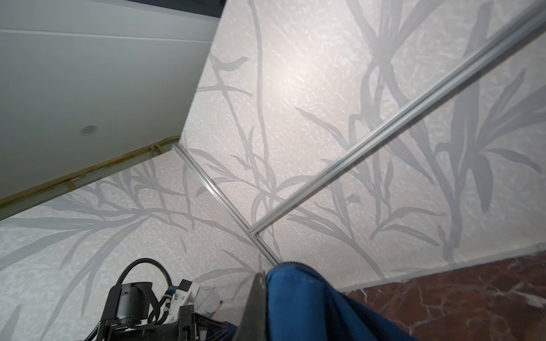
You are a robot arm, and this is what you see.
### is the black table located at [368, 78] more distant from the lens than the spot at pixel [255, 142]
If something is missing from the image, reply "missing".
missing

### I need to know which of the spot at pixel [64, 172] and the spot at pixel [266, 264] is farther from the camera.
the spot at pixel [64, 172]

